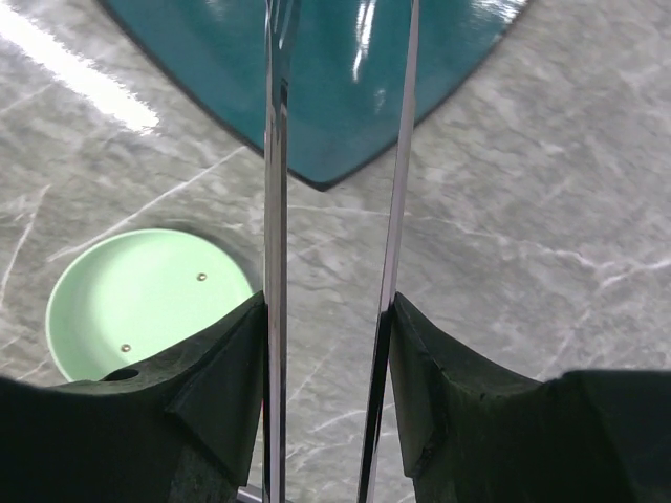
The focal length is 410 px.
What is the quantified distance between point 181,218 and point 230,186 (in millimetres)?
36

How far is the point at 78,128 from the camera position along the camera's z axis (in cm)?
22.1

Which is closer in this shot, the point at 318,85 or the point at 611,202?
the point at 318,85

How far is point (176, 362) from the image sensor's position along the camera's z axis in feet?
0.276

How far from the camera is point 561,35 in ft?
0.761

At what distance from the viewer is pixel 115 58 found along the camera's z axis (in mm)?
210

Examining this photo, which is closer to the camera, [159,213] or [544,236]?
[159,213]

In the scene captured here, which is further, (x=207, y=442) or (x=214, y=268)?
(x=214, y=268)

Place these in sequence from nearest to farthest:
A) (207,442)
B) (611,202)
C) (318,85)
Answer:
(207,442), (318,85), (611,202)

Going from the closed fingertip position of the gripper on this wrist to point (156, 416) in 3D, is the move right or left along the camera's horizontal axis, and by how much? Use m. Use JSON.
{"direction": "left", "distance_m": 0.022}

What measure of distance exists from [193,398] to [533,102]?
251mm

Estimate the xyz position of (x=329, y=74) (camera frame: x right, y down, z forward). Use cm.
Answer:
(-0.7, -9.0, 21.1)

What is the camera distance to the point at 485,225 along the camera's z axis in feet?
0.908

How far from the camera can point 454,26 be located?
20.8 cm

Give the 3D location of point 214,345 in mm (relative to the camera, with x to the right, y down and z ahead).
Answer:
(-30, 22, 94)

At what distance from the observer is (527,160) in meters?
0.261

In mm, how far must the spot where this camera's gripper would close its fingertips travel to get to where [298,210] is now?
117

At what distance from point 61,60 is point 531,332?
0.351m

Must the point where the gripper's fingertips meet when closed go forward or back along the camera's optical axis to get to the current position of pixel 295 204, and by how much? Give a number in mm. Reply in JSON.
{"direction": "forward", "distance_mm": 105}

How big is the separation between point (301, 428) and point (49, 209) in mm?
237

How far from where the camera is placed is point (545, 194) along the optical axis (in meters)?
0.272

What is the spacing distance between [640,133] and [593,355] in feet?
0.596

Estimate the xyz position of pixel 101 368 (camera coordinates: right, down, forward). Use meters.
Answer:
(-0.147, 0.072, 0.248)

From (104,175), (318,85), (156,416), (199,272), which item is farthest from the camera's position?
(199,272)

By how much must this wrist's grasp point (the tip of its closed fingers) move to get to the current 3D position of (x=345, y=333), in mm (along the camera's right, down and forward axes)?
(7, 43, 150)

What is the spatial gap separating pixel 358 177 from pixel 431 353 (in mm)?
177

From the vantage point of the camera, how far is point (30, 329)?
267 millimetres
